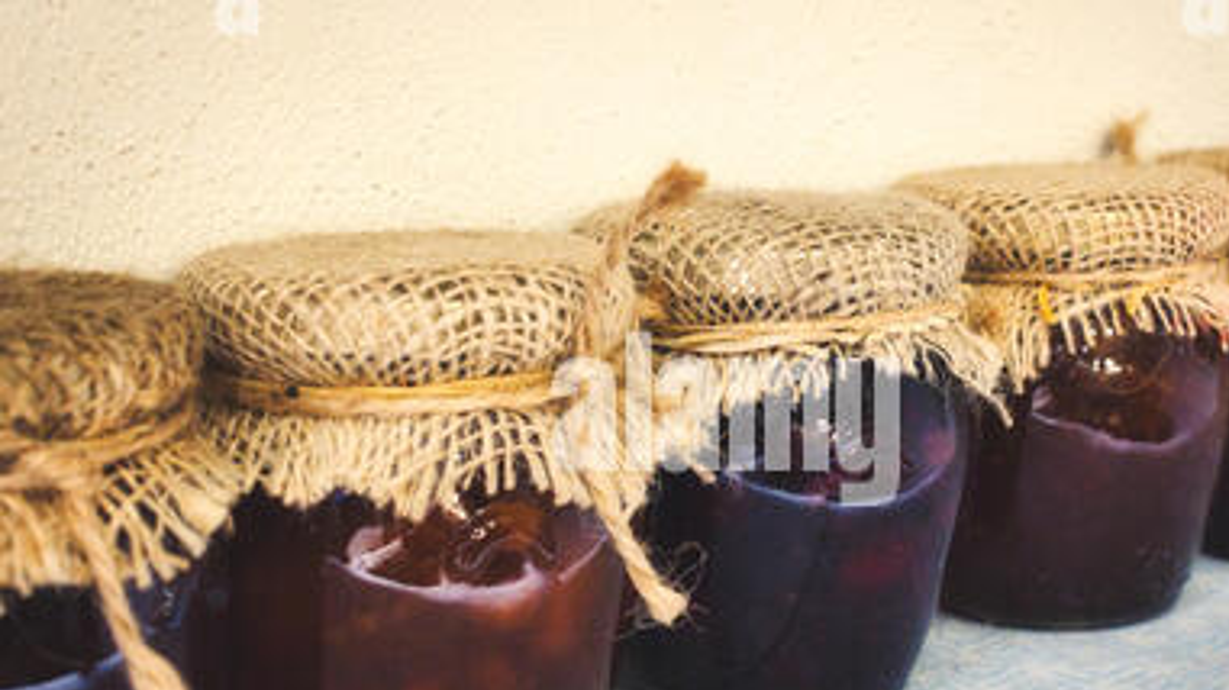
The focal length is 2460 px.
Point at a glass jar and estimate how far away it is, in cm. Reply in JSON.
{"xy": [414, 665], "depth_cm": 42.1}
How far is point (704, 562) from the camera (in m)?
0.479
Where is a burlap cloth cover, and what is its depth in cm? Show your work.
Pixel: (427, 369)
Edge pixels: (214, 343), (646, 420)
Span in the image = √((646 − 214)² + (420 − 343)²) = 439 px
Real span ≈ 7.4 cm
Depth = focal length × real span ÷ span in the image = 2460 × 7.4 ÷ 439 = 41.5 cm
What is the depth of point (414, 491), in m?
0.411
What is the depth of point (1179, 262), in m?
0.526
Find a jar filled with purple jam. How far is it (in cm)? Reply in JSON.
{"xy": [417, 527], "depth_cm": 41.6}
